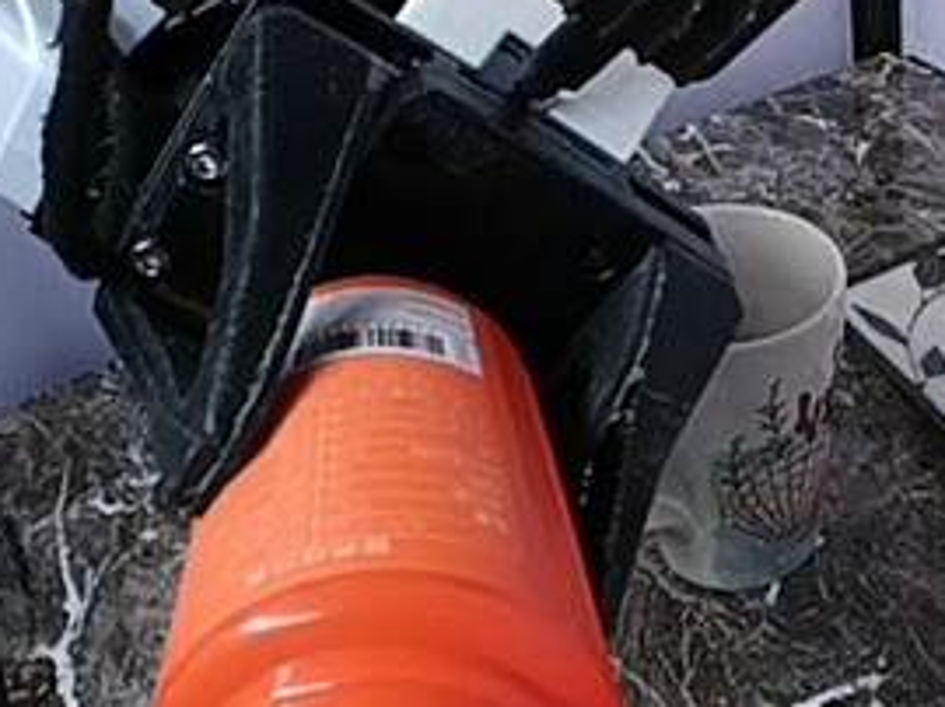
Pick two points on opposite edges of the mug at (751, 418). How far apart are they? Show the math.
True span ≈ 15.4 cm
Edges: (723, 589), (786, 216)
Span in pixels = √((786 - 723)² + (589 - 216)²) = 378 px
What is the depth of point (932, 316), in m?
0.57
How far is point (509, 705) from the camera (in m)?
0.11
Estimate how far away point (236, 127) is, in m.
0.17
